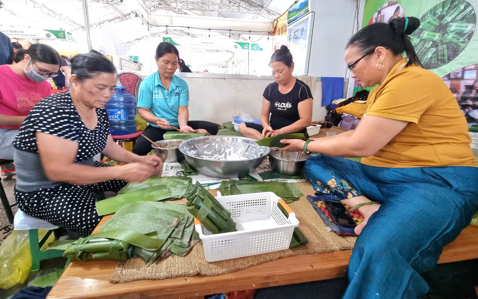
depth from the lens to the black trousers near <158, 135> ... 2.45 m
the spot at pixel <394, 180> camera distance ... 1.24 m
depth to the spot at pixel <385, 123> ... 1.14 m
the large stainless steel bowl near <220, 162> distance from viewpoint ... 1.41 m
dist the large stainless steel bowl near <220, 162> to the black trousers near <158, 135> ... 1.24 m
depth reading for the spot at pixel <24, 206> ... 1.30 m
